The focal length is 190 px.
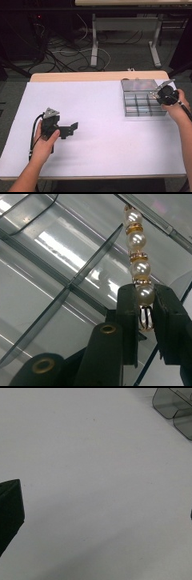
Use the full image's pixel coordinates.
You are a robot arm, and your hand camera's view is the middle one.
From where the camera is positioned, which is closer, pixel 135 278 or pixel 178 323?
pixel 178 323

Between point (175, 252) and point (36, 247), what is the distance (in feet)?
0.341

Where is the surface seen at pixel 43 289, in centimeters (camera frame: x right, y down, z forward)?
(-3.7, 0.0, 14.1)

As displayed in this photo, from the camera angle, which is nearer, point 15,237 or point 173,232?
point 173,232

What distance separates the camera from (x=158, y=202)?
0.177 m

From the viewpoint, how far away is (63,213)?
157 millimetres

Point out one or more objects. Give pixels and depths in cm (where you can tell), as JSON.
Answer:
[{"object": "pearl strand", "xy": [137, 256]}, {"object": "hinged lid", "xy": [169, 207], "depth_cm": 17.7}]

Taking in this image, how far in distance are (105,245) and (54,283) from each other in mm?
47

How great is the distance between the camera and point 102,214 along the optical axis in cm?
15.9

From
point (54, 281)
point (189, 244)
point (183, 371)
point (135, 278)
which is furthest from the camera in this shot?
point (54, 281)

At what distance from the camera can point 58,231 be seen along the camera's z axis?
0.502 feet

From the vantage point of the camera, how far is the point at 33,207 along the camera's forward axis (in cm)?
15.2

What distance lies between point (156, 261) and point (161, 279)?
0.052 ft

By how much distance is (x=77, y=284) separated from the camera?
14.1cm

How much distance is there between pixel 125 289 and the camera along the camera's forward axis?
9.6 centimetres

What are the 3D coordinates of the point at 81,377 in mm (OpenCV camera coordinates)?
(-3, 23, 50)

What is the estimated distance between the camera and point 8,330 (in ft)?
0.430

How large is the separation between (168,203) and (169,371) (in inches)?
6.16
